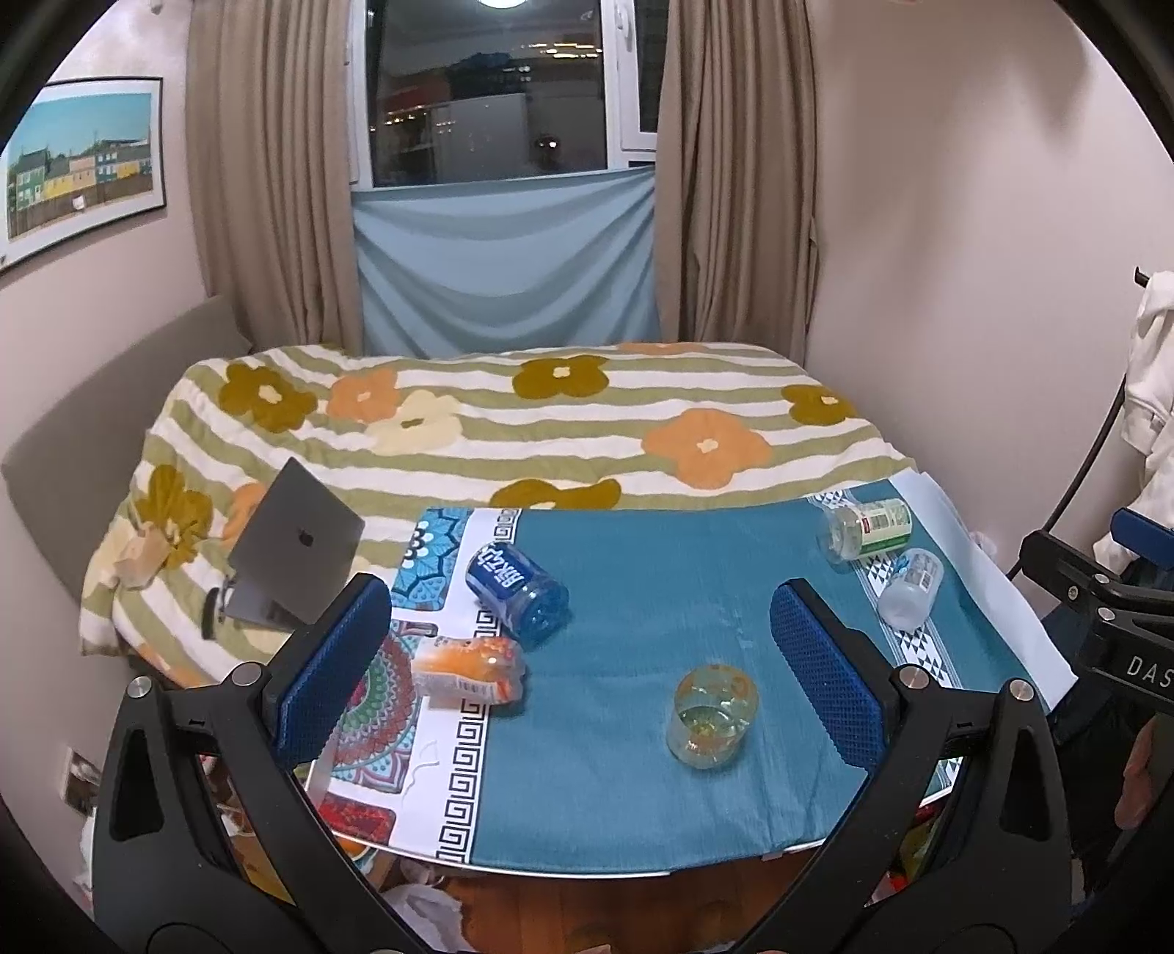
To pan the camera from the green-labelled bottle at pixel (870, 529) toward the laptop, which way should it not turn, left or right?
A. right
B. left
A. right
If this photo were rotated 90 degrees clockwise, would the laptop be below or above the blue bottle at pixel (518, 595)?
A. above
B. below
A. above
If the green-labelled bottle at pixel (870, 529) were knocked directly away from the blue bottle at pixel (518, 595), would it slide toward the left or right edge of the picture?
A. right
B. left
A. right
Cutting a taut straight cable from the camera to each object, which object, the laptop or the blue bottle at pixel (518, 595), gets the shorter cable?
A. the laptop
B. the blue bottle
B. the blue bottle
